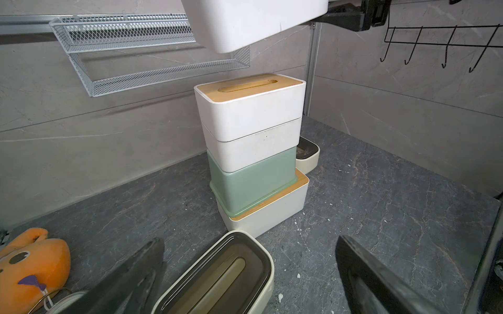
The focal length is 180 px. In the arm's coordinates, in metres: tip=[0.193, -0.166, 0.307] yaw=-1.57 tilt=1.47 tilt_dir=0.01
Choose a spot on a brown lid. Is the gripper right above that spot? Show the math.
Brown lid: at (226, 90)
Where the gripper would land: below the image
Gap right in the image ≈ -0.041 m
Gap up in the image ≈ 0.238 m
Image right, in the arm's axes = (cos(yaw), sin(yaw)) = (cos(-1.57), sin(-1.57)) = (0.001, -1.000)
Image up, in the arm's axes = (-sin(yaw), cos(yaw)) = (1.000, 0.001)
Move = gap right · image right + gap up · image up = -0.041 · (0.001, -1.000) + 0.238 · (1.000, 0.001) = (0.238, 0.041) m
Target = tip + move = (0.193, -0.166) + (0.238, 0.041) = (0.431, -0.125) m
Length of the move = √(0.238² + 0.041²) = 0.242 m
Lined up (within 0.02 m)? 0.242 ≥ 0.02, so no
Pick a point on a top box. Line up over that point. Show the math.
Top box: at (243, 106)
Where the gripper would land: below the image
Gap right in the image ≈ -0.011 m
Gap up in the image ≈ 0.194 m
Image right, in the arm's axes = (cos(yaw), sin(yaw)) = (cos(-1.57), sin(-1.57)) = (0.001, -1.000)
Image up, in the arm's axes = (-sin(yaw), cos(yaw)) = (1.000, 0.001)
Move = gap right · image right + gap up · image up = -0.011 · (0.001, -1.000) + 0.194 · (1.000, 0.001) = (0.194, 0.011) m
Target = tip + move = (0.193, -0.166) + (0.194, 0.011) = (0.387, -0.155) m
Length of the move = √(0.194² + 0.011²) = 0.194 m
Lined up before the move (within 0.02 m)? 0.194 ≥ 0.02, so no
